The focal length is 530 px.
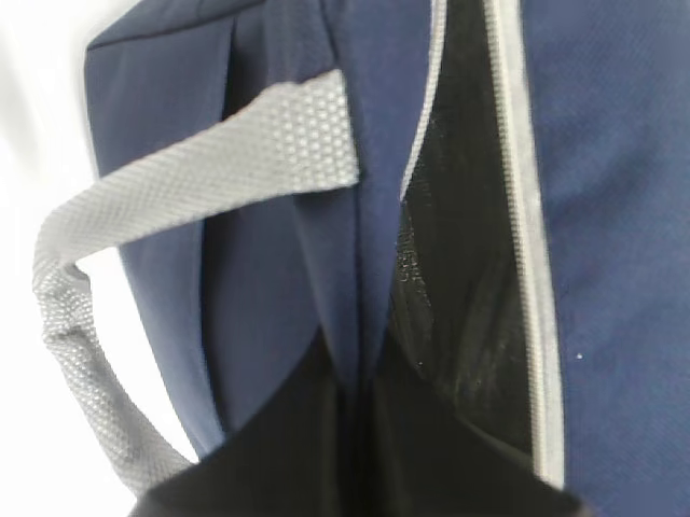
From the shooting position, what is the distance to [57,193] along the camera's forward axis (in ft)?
0.647

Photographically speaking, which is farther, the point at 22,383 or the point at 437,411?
the point at 22,383

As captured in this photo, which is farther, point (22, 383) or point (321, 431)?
point (22, 383)

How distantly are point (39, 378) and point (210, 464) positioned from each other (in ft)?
0.615

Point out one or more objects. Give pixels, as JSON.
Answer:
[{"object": "grey rope handle", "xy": [217, 162]}, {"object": "bag", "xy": [464, 280]}]

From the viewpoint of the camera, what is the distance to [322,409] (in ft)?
0.287

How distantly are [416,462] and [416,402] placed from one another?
0.018m

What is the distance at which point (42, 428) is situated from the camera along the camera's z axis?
224 millimetres

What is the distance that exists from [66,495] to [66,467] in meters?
0.014

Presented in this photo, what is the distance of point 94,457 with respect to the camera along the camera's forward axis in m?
0.233

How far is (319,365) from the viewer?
4.04 inches

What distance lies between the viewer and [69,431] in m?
0.227

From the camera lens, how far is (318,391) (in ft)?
0.303

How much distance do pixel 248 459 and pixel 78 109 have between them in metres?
0.166

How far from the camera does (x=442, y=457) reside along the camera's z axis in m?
0.071

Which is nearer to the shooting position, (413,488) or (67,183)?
(413,488)

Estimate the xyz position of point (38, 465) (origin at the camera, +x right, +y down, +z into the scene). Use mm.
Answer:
(-129, 93, 222)

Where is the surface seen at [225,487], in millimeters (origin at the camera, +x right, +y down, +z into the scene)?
(-14, 28, 62)
